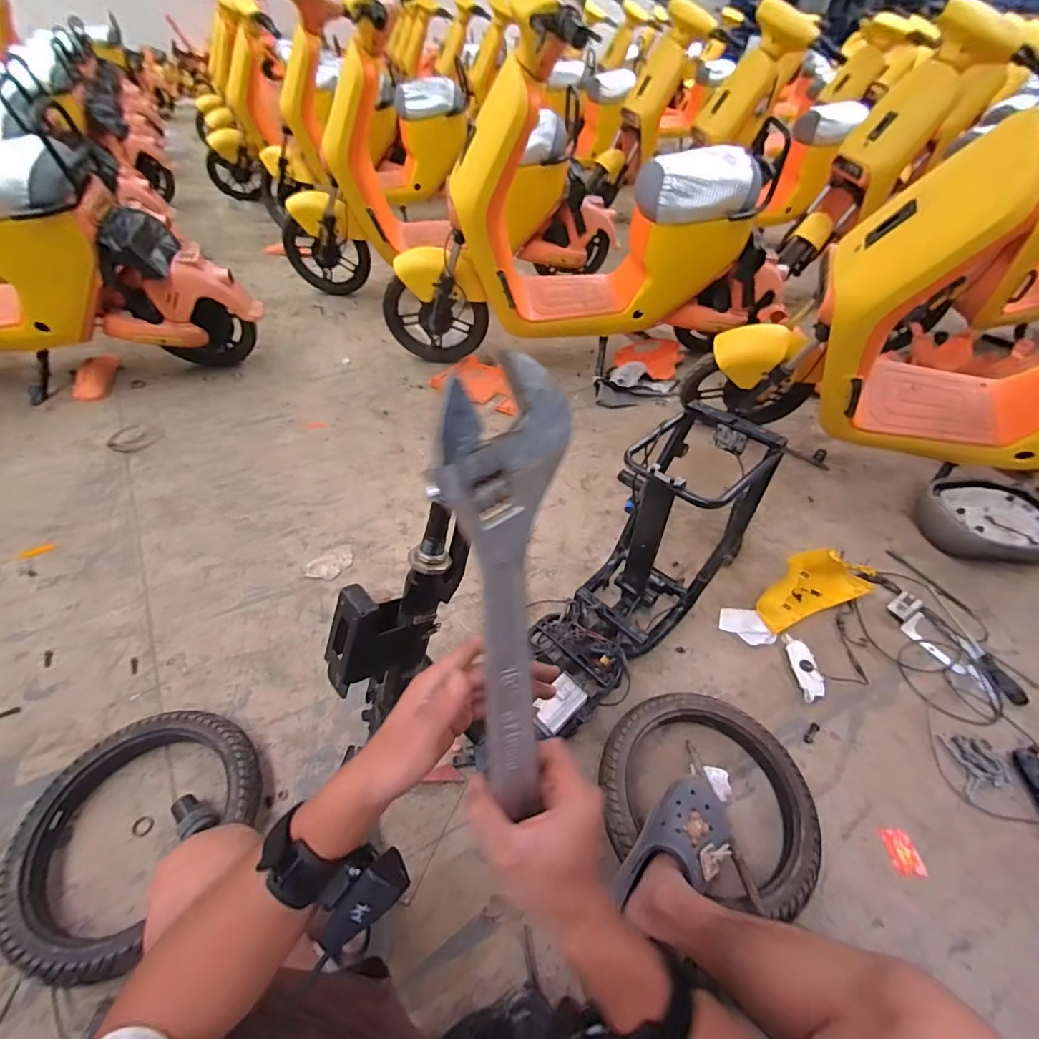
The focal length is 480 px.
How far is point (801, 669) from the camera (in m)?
1.045
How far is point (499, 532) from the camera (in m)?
0.287
